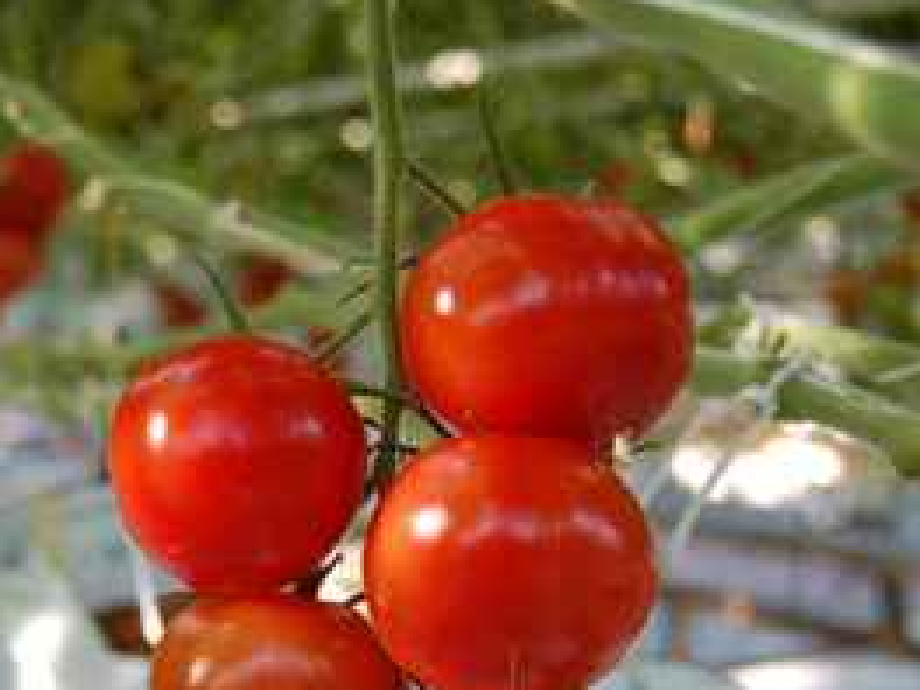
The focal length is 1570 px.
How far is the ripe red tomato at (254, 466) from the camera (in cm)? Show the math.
Edges: (238, 334), (238, 596)
True size ≈ 5.7 cm
Apparent size = 596 − 334 = 262 px
Depth = focal length × true size / apparent size = 1570 × 5.7 / 262 = 34.2 cm
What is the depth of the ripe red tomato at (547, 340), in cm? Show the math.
Edges: (400, 323), (695, 323)
True size ≈ 5.8 cm
Apparent size = 695 − 400 = 295 px
Depth = focal length × true size / apparent size = 1570 × 5.8 / 295 = 30.9 cm
